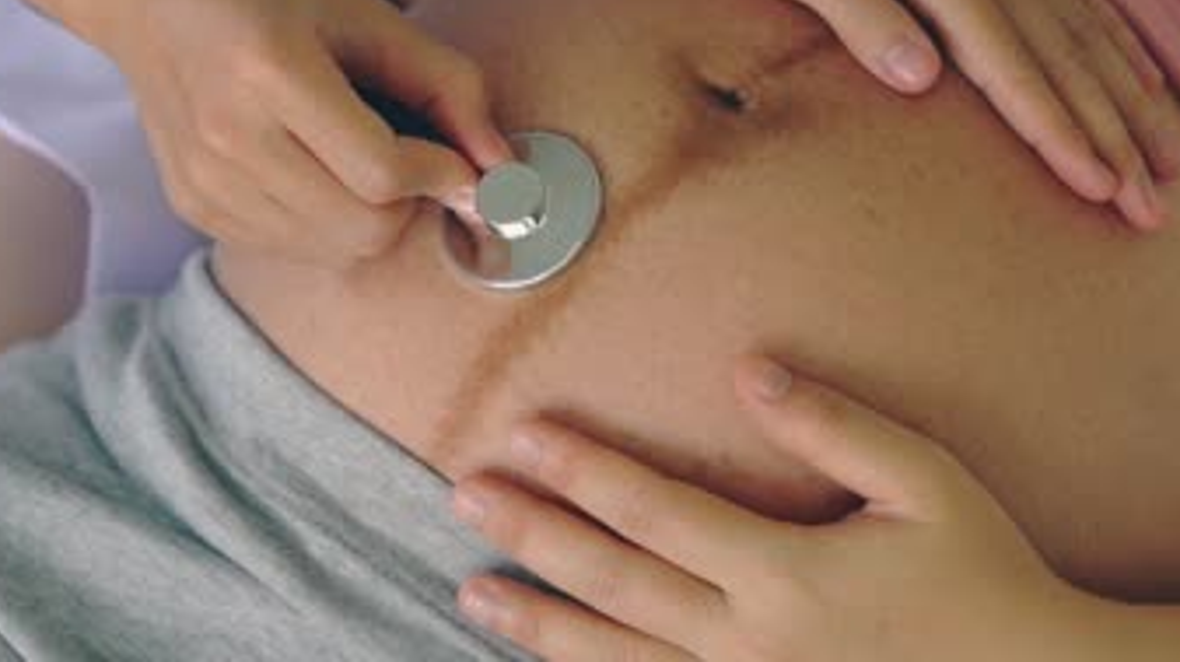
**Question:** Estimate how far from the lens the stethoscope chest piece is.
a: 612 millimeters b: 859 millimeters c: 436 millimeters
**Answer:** a

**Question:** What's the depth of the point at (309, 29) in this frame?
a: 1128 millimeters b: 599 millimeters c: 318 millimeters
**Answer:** b

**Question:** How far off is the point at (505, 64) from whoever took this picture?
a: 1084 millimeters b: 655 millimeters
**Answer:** b

